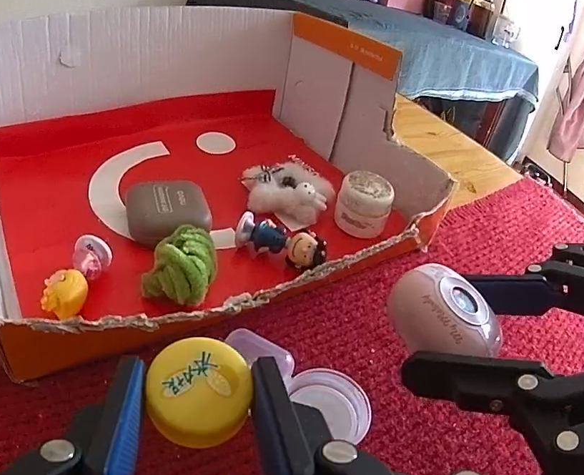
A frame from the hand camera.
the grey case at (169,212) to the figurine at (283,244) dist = 6.7 cm
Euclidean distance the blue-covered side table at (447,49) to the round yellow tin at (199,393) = 113.5 cm
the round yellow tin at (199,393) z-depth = 10.9 cm
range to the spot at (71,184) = 27.2 cm
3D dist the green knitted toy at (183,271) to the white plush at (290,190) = 11.6 cm
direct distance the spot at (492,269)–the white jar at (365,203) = 13.1 cm
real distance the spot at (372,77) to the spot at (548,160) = 251.8 cm
